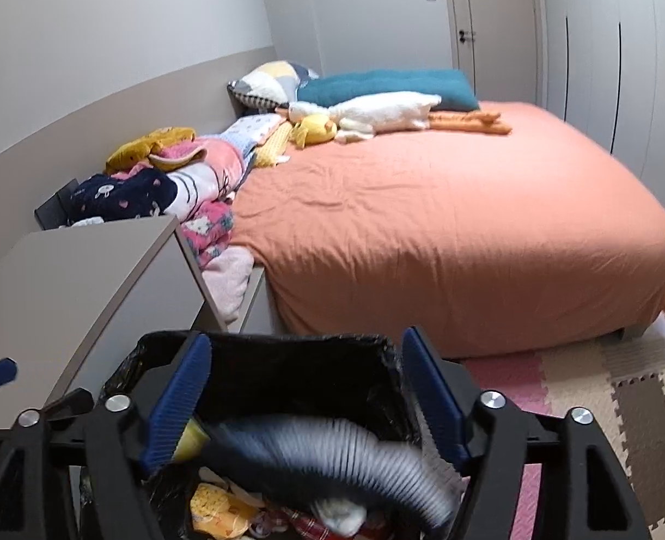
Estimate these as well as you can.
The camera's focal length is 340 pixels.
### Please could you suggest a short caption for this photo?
Gripper sorting fabrics in a bedroom

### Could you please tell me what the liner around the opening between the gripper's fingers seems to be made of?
Thin, shiny plastic

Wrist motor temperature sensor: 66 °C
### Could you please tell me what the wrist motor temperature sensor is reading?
The wrist motor temperature sensor is reading 66 °C.

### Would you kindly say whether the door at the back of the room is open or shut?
Shut

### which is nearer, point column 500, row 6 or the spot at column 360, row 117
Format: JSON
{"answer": "spot at column 360, row 117"}

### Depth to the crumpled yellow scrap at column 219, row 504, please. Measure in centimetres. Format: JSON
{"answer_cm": 37.5}

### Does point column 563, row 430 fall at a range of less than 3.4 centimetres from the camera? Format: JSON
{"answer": false}

